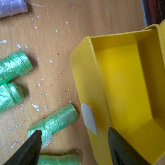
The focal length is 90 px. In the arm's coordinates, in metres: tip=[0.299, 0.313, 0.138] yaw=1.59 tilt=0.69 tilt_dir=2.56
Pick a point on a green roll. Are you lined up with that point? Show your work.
Green roll: pixel (57, 121)
Going straight down, the gripper lands at: (49, 110)
Offset right in the picture ≈ 0.011 m
Offset up in the picture ≈ -0.015 m
Picture right, in the arm's axes = (cos(yaw), sin(yaw)) = (cos(1.59), sin(1.59)) = (-0.019, 1.000)
Picture up, in the arm's axes = (-sin(yaw), cos(yaw)) = (-1.000, -0.019)
Move = offset right × picture right + offset up × picture up = 0.011 × (-0.019, 1.000) + (-0.015) × (-1.000, -0.019) = (0.015, 0.011) m
Target = tip + move = (0.299, 0.313) + (0.015, 0.011) = (0.314, 0.324) m
Length of the move = √(0.015² + 0.011²) = 0.019 m
Lined up (within 0.02 m)? 0.019 < 0.02, so yes
